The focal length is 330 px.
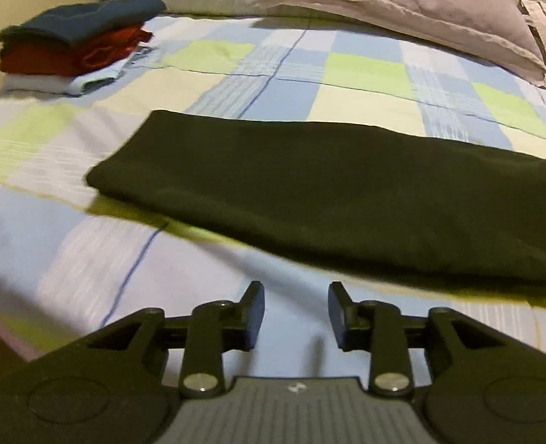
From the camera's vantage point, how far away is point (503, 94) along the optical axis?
0.51 m

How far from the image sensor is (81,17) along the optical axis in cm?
39.5

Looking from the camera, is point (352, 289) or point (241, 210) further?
point (241, 210)

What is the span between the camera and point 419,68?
0.54 m

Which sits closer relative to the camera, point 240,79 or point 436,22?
point 240,79

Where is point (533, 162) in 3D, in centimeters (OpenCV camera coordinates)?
(28.4, -6.5, 27.8)

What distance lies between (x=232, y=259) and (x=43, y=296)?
147mm

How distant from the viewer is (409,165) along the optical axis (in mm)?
272

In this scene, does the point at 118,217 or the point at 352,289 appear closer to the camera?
the point at 352,289

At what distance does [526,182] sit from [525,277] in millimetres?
122

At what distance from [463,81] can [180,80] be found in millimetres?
510

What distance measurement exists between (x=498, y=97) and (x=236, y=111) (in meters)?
0.49

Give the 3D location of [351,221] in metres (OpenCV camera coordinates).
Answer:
(0.055, 0.000, 0.233)

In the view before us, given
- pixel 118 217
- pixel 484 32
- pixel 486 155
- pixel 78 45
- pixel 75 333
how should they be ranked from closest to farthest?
pixel 75 333
pixel 118 217
pixel 486 155
pixel 78 45
pixel 484 32

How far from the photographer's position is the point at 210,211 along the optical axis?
23.7 cm

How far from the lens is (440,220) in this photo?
0.23 metres

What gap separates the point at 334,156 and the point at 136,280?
0.19 meters

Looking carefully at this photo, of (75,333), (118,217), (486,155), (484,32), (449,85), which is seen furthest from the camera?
(484,32)

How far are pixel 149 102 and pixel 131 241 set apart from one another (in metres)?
0.25

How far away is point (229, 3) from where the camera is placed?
71.3 cm

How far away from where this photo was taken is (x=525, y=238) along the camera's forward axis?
0.698 ft

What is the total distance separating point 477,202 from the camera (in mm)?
237

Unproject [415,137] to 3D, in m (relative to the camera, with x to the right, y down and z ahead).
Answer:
(0.140, -0.084, 0.300)
